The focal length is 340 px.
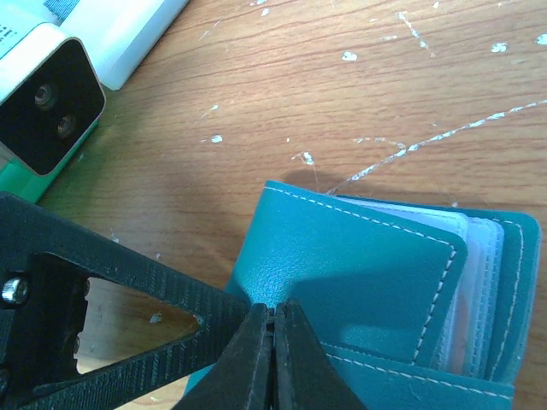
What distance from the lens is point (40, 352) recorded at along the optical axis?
0.306ft

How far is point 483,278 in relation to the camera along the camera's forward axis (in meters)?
0.083

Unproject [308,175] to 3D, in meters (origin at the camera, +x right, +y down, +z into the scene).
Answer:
(0.014, -0.011, 0.129)

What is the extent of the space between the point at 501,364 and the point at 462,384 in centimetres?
1.2

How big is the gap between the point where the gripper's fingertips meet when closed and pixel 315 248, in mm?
23

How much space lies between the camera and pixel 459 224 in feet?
0.285

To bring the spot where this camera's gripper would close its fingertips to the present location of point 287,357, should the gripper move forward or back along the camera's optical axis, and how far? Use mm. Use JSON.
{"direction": "back", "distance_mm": 33}

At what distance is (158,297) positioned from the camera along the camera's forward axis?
3.71 inches

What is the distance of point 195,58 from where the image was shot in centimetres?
18.2

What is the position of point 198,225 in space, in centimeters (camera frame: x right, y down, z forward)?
(-3.2, 1.0, 14.6)

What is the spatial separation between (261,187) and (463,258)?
0.258ft

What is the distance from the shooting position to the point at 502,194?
9.8 cm

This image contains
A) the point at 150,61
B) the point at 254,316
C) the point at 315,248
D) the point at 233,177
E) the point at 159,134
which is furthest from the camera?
the point at 150,61

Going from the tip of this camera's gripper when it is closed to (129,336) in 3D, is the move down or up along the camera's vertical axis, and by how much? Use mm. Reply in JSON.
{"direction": "down", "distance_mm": 26}

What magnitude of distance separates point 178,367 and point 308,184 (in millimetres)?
75

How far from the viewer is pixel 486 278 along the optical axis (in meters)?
0.083

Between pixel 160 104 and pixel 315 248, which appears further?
pixel 160 104

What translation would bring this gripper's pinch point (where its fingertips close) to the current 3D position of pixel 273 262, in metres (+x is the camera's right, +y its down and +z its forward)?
(-0.002, -0.014, 0.010)

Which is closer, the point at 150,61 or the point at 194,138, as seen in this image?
the point at 194,138

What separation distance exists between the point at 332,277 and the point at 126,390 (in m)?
0.062

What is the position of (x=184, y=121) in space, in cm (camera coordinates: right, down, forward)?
(-4.6, -4.2, 17.1)

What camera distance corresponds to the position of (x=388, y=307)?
8.6cm

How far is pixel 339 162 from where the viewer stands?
12.5 centimetres

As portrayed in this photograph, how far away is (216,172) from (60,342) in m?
0.085

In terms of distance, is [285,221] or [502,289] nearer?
[502,289]

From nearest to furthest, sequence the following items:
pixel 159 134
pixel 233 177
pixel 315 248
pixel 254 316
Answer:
pixel 254 316
pixel 315 248
pixel 233 177
pixel 159 134

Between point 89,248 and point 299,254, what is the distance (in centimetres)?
5.9
